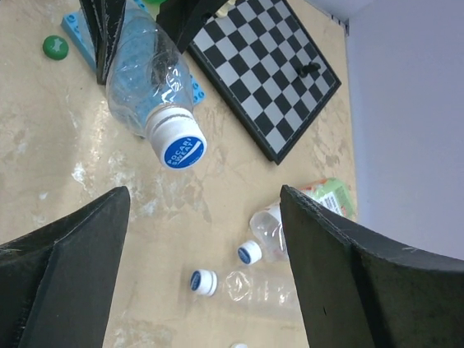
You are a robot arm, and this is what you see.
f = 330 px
When passing the bottle at 263,294 over to the white cap at 174,133, does the object travel rightward in the photo?
no
Reading the picture as a north-up map, is the bottle at 263,294 further north than the white cap at 174,133?
no
If the photo were a map with north at the top, would the bottle at 263,294 be south of the white cap at 174,133?
yes
